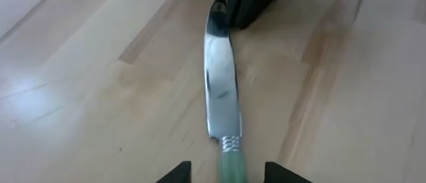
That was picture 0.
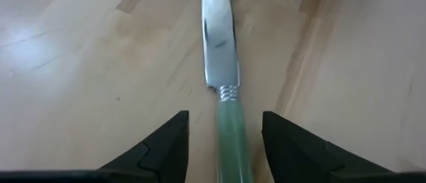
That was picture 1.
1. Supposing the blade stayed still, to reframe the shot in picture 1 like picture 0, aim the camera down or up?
Up.
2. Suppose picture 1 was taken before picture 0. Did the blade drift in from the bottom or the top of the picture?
The top.
